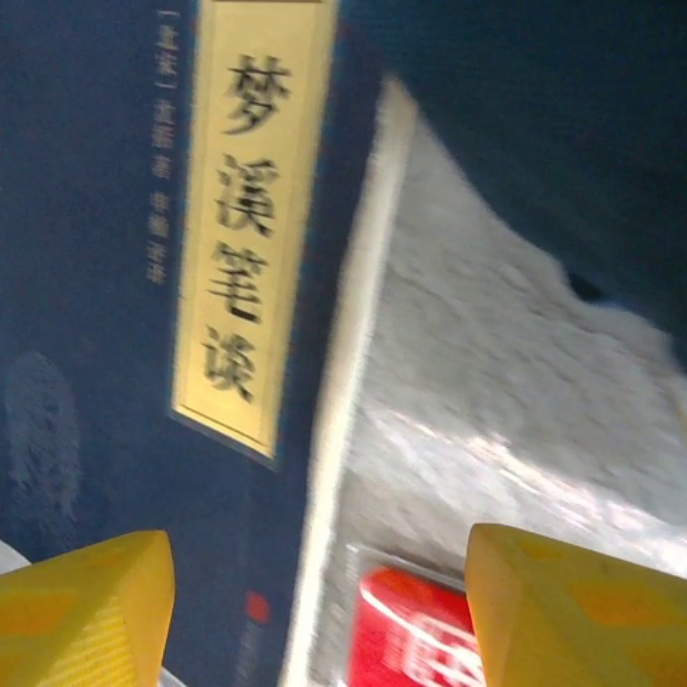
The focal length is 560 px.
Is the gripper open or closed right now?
It's open.

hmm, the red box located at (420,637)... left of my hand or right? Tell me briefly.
The red box located at (420,637)? right.

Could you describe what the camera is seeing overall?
A dark blue book with a gold title strip and Chinese characters takes up the left side, lying beside a rumpled, shiny greyish surface that may be plastic. A red item with pale markings is partly visible at the bottom, and something dark fills the upper right. Two yellow gripper fingers reach in from the lower corners.

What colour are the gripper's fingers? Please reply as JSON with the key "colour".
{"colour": "yellow"}

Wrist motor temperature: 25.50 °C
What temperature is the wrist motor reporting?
25.50 °C

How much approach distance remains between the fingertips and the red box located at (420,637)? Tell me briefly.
1.5 centimeters ahead.

